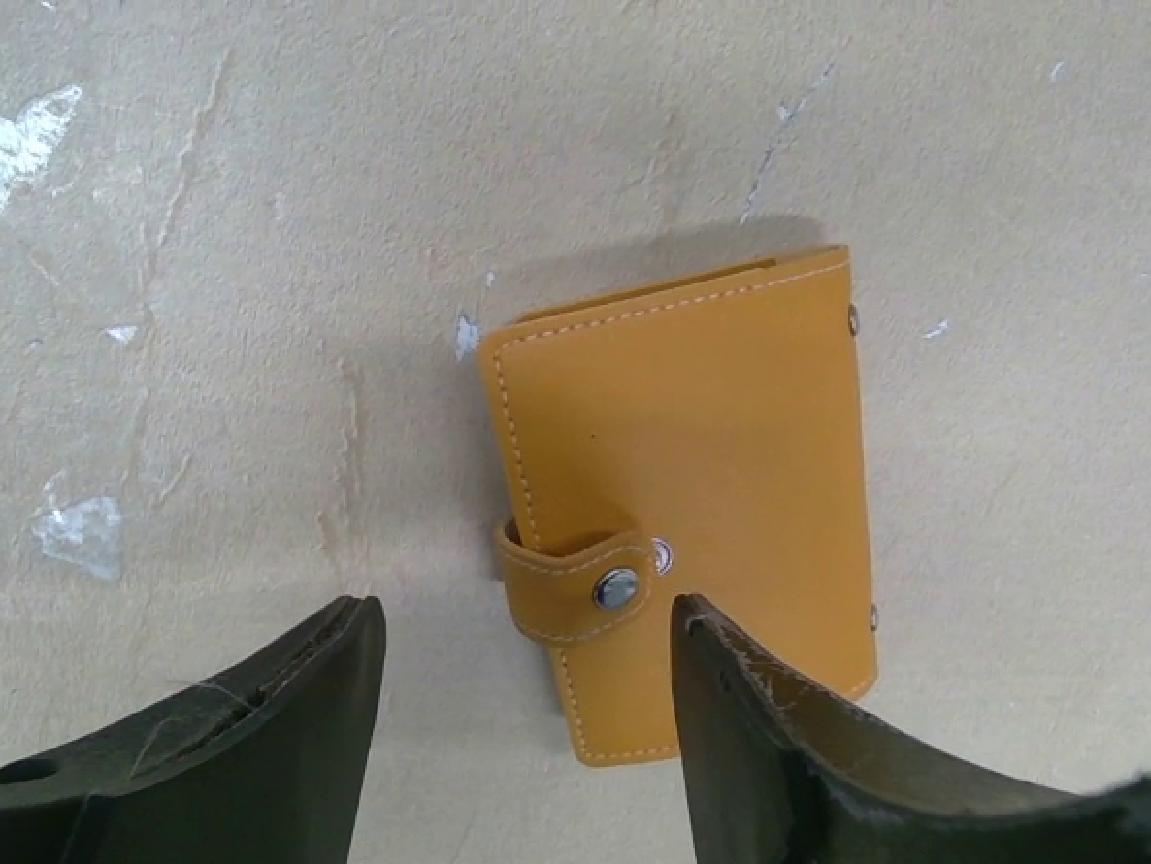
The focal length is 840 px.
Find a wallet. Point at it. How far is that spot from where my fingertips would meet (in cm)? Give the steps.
Where the fingertips would meet: pixel (523, 615), depth ~ 14.8 cm
Wallet: pixel (672, 389), depth ~ 16.2 cm
Ahead = object depth - fingertip depth = 16.2 - 14.8 = 1.4 cm
Right of the fingertips ~ 2.8 cm
Down from the fingertips ~ -4.1 cm
Straight-line distance = sqrt(ahead**2 + right**2 + down**2) = sqrt(1.4**2 + 2.8**2 + (-4.1)**2) = 5.2 cm
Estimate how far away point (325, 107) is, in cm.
14.9
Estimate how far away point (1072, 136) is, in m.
0.183
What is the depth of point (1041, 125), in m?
0.181
